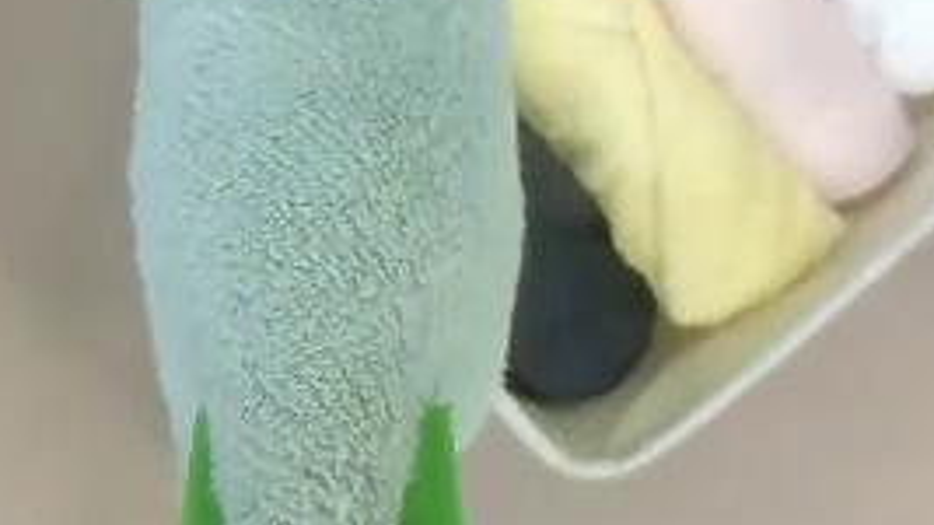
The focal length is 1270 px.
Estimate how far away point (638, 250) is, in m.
0.48
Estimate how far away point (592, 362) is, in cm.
48.5
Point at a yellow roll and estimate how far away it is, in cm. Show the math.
Position in the image: (718, 218)
Opposite edges: (547, 134), (669, 34)
Size in the image = √((669 − 547)² + (134 − 34)²) = 158 px
Real size ≈ 6.1 cm
Distance from the camera = focal length × real size ÷ size in the image = 1270 × 6.1 ÷ 158 = 49.0 cm
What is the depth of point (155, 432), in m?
0.57
